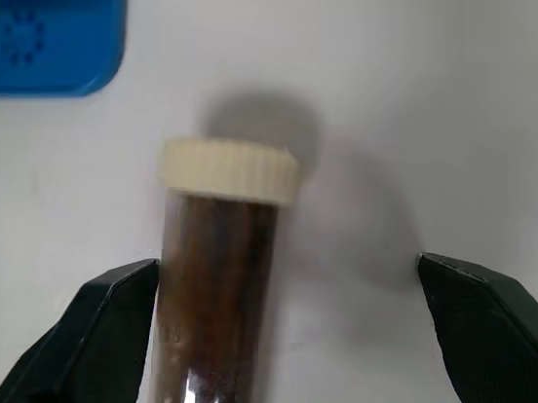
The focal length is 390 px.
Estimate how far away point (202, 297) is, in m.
0.088
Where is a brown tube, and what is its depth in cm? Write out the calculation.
Position in the image: (217, 247)
Edges: (159, 327), (258, 336)
Size in the image = √((258 - 159)² + (336 - 327)²) = 99 px
Real size ≈ 2.4 cm
Distance from the camera = focal length × real size / size in the image = 390 × 2.4 / 99 = 9.5 cm
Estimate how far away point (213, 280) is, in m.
0.087
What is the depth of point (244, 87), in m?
0.112
